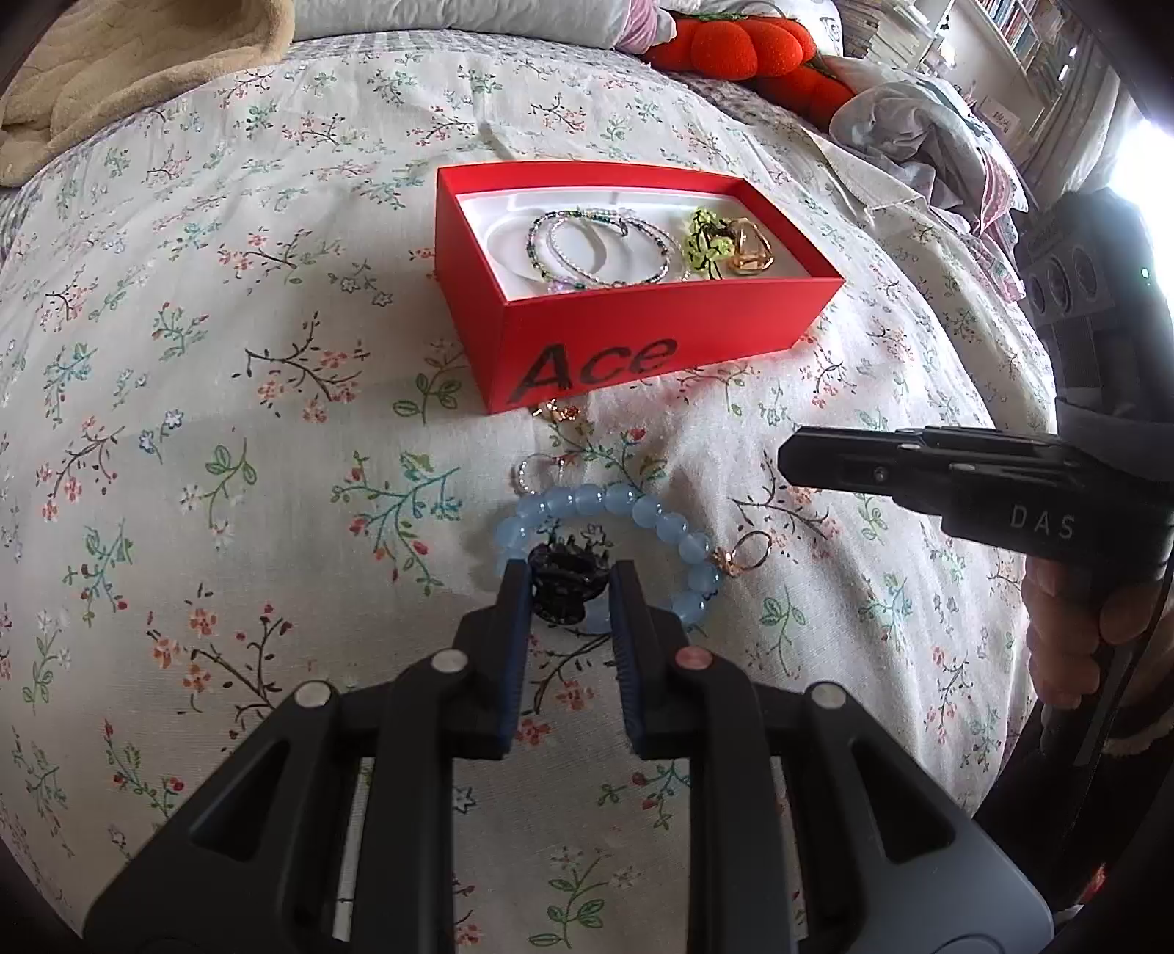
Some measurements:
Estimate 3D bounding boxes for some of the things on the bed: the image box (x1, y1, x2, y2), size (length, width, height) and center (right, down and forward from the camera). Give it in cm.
- red box: [435, 161, 844, 413], [18.2, 10.0, 5.3], [2.8, -9.7, 19.1] cm

